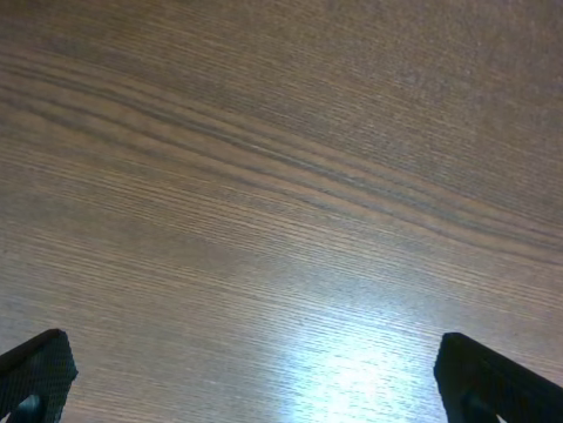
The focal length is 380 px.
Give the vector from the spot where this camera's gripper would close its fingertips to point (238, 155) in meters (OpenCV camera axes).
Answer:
(-0.018, -0.068, 0.132)

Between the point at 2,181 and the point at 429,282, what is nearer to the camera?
the point at 2,181

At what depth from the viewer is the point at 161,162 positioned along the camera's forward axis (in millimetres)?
218

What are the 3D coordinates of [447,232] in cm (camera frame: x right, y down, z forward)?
(11.0, 1.4, 26.2)

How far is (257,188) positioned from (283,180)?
0.017 metres

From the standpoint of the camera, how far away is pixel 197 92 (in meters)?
0.216

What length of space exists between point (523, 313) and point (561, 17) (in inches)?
7.77

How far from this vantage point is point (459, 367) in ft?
0.289

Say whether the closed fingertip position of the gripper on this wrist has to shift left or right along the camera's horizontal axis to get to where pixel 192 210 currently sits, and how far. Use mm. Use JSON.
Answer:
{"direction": "left", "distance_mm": 46}

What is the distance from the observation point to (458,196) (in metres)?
0.259

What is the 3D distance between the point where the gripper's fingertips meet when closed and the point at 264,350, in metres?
0.167

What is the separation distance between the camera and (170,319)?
9.27 inches

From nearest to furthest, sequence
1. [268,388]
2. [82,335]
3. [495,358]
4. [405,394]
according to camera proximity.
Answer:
1. [495,358]
2. [82,335]
3. [268,388]
4. [405,394]

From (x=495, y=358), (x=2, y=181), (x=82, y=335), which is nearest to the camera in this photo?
(x=495, y=358)

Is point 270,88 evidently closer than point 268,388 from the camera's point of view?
Yes

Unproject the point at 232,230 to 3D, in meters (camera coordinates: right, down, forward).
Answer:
(-0.030, 0.012, 0.234)

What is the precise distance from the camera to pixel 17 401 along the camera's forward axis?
70 mm

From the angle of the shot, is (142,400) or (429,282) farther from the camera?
(429,282)

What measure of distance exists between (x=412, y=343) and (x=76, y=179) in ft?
0.801

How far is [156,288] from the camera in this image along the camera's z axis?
0.756 feet

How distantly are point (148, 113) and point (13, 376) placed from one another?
0.170 m

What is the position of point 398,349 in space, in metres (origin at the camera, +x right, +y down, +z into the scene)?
(0.080, 0.096, 0.271)

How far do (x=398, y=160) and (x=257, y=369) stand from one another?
164 mm

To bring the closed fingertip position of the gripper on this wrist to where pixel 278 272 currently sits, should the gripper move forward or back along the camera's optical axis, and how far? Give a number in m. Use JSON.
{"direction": "forward", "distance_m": 0.150}

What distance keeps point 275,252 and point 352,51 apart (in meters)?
0.130

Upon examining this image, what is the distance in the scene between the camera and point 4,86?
0.639 ft

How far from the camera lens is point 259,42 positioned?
0.218 m
